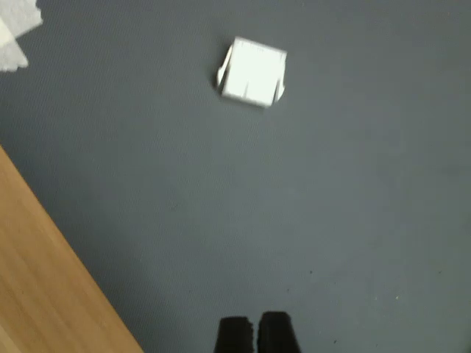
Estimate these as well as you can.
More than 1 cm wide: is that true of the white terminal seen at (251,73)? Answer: yes
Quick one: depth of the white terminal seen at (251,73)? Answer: 7.9 in
